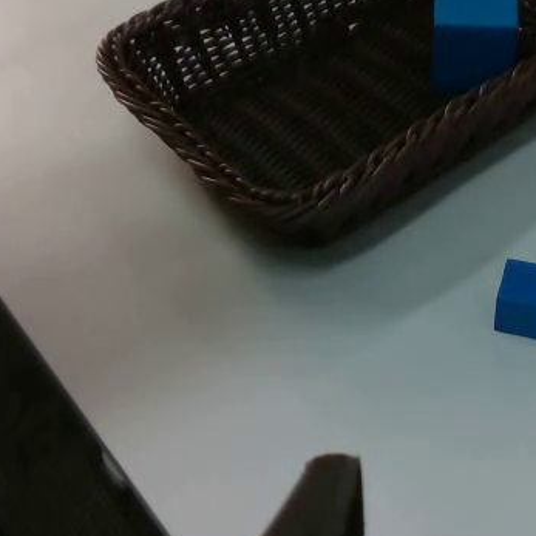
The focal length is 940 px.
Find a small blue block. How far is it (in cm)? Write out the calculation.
Location: (530, 288)
Edge pixels: (520, 334), (535, 263)
Apparent size = √((535 - 520)² + (334 - 263)²) = 73 px
Actual size ≈ 3.7 cm
Distance from the camera = focal length · actual size / apparent size = 940 · 3.7 / 73 = 47.6 cm
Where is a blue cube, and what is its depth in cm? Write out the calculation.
Location: (474, 45)
Edge pixels: (435, 33), (517, 35)
Apparent size = √((517 - 435)² + (35 - 33)²) = 82 px
Actual size ≈ 4.8 cm
Distance from the camera = focal length · actual size / apparent size = 940 · 4.8 / 82 = 55.0 cm
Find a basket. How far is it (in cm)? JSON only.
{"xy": [283, 71], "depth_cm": 61.1}
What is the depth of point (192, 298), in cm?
49.5
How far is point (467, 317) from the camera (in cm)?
48.6
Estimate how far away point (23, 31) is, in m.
0.652
